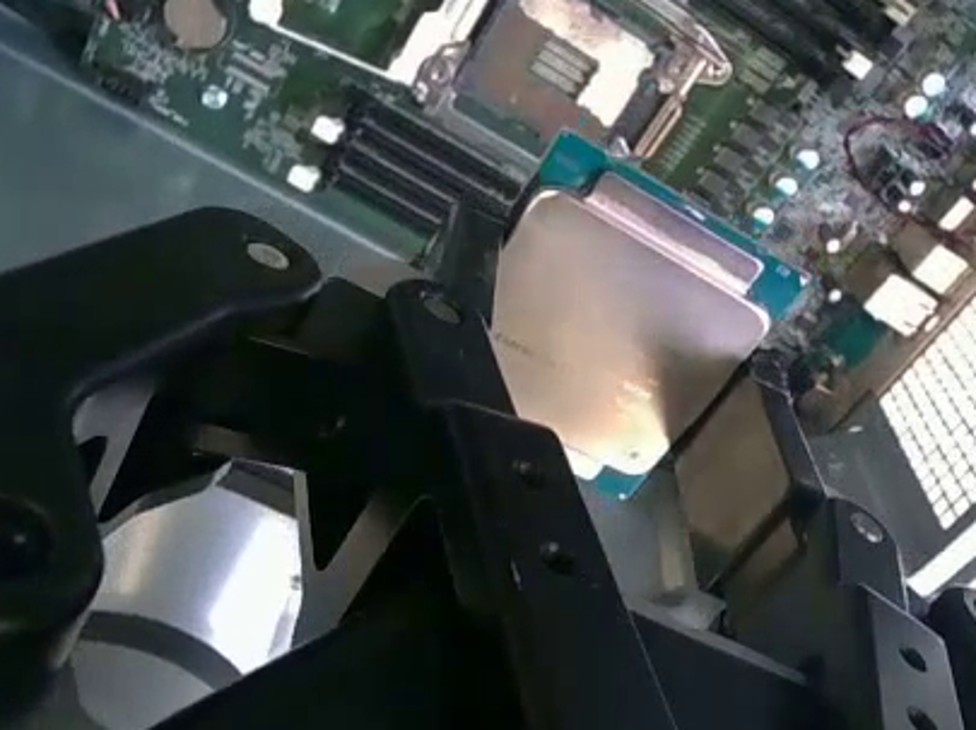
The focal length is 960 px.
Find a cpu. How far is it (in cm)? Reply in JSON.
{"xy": [608, 324], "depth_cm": 14.4}
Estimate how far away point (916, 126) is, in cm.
34.3
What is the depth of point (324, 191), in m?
0.352
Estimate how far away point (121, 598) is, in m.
0.390
